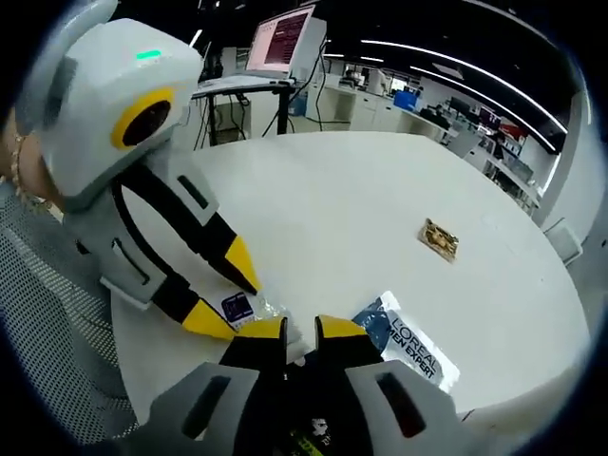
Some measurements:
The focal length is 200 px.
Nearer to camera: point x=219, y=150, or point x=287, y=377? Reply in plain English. Point x=287, y=377.
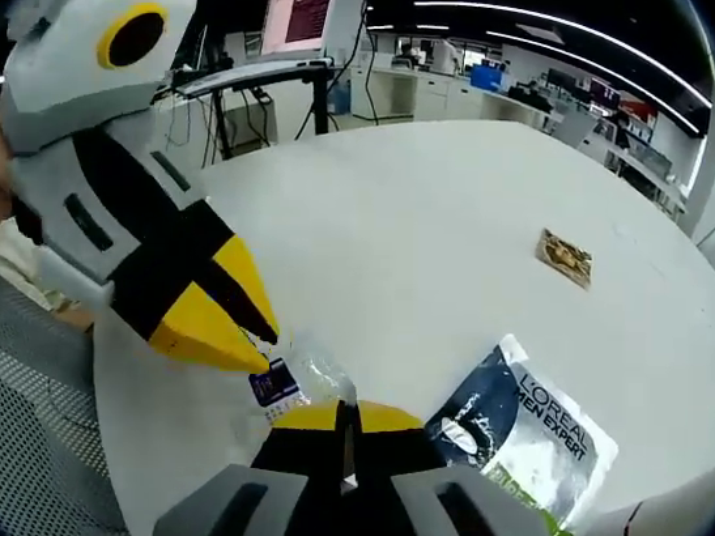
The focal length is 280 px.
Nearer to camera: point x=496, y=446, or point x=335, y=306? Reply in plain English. Point x=496, y=446.
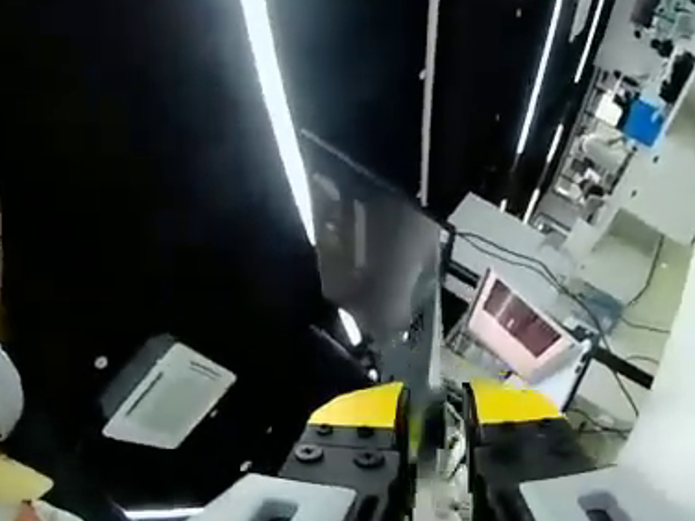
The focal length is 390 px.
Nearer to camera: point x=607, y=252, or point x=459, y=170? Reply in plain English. Point x=607, y=252.
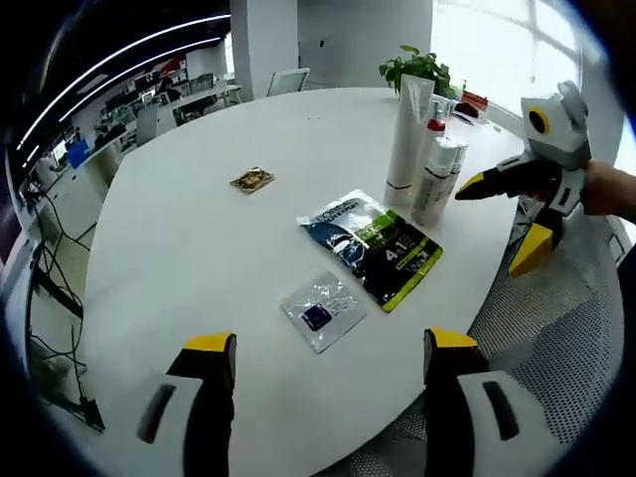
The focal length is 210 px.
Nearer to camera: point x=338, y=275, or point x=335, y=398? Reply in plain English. Point x=335, y=398.
